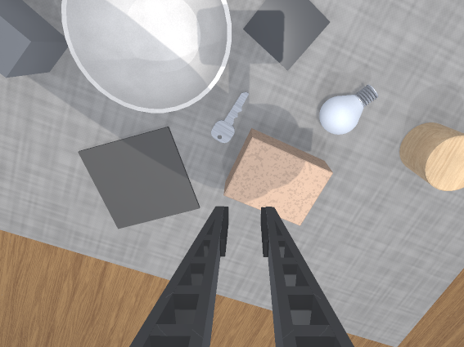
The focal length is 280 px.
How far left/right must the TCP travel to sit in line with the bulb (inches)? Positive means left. -3.0
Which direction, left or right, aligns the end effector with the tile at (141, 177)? left
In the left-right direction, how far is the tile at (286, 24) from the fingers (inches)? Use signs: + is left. -1.3
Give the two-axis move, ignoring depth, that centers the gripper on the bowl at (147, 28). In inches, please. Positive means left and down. [+3.0, -3.1]
